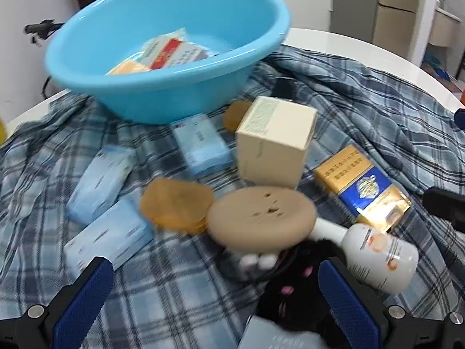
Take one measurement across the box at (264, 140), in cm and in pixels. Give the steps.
Actual size ≈ 5.6 cm
Edge pixels: (236, 133), (306, 151)
Apparent size = √((306 − 236)² + (151 − 133)²) = 72 px
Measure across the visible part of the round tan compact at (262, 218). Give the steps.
Actual size ≈ 7.7 cm
Edge pixels: (206, 220), (315, 218)
Apparent size = √((315 − 206)² + (220 − 218)²) = 109 px
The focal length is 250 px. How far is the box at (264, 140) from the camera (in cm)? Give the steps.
Depth = focal length × actual size ÷ apparent size = 250 × 5.6 ÷ 72 = 19.4 cm
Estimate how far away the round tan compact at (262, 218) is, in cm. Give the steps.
Depth = focal length × actual size ÷ apparent size = 250 × 7.7 ÷ 109 = 17.7 cm
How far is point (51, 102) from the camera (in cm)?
41.1
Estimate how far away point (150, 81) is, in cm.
17.6
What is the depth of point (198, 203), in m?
0.207
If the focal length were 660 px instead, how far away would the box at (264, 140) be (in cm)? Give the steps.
Depth = focal length × actual size ÷ apparent size = 660 × 5.6 ÷ 72 = 51.3 cm
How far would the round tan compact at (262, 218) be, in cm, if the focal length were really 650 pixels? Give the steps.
Depth = focal length × actual size ÷ apparent size = 650 × 7.7 ÷ 109 = 45.9 cm
